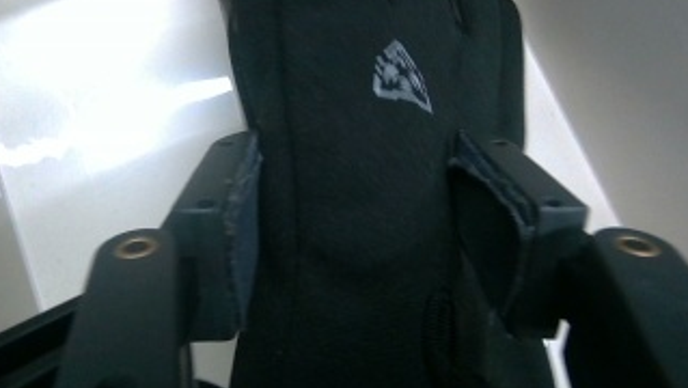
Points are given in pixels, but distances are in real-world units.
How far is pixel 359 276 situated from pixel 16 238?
113mm

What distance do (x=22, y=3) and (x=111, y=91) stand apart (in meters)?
0.041

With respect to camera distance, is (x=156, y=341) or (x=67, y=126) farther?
(x=67, y=126)

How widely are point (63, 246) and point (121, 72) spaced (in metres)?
0.058

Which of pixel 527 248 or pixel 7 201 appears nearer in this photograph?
pixel 527 248

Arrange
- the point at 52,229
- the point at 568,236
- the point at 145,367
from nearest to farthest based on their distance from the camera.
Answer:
the point at 145,367
the point at 568,236
the point at 52,229

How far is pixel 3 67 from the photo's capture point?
0.461 ft

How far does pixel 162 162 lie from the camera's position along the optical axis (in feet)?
0.478

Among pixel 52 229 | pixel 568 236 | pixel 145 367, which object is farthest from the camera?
pixel 52 229

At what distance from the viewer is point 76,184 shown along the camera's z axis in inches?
5.53

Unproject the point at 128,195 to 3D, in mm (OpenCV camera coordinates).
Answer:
(-67, 0, 142)

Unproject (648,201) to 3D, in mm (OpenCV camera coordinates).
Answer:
(110, 3, 172)

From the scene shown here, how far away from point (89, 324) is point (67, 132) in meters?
0.107

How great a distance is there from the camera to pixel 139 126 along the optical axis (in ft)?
0.479

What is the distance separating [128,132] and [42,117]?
2.7cm

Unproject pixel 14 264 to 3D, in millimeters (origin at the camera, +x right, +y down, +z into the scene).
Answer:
(-100, 21, 137)

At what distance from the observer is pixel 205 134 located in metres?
0.150

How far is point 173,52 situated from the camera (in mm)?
152

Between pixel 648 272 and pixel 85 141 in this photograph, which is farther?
pixel 85 141

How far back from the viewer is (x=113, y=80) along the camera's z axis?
146 mm

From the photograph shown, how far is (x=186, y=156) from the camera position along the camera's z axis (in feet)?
0.483

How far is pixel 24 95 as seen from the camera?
0.462 ft
